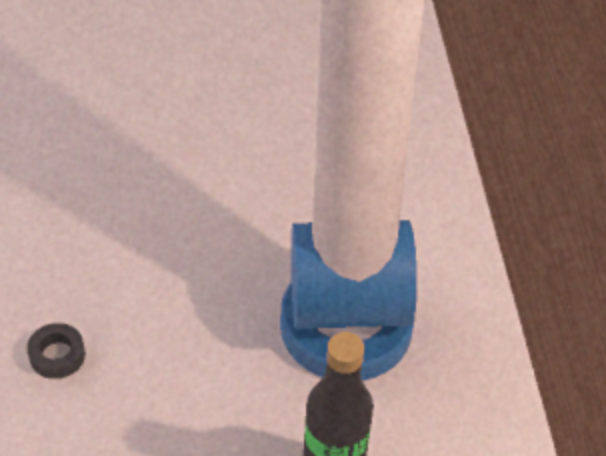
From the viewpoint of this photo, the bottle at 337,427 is 41.5 inches away.
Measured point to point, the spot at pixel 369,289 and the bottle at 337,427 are 6.7 inches apart.
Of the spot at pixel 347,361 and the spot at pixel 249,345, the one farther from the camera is the spot at pixel 249,345.
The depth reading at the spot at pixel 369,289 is 46.3 inches.
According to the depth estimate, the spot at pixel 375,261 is 45.7 inches from the camera.
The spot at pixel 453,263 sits 53.5 inches from the camera.
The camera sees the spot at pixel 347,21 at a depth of 38.3 inches.
